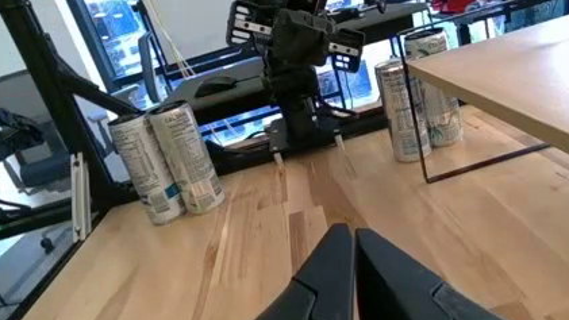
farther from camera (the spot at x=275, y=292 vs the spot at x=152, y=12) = the spot at x=152, y=12
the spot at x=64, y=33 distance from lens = 136.5 inches
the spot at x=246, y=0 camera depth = 22.0 inches
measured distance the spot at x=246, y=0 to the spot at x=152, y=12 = 121.7 inches
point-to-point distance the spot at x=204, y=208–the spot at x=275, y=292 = 10.3 inches
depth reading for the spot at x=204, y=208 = 25.4 inches
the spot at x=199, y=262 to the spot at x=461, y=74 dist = 13.6 inches
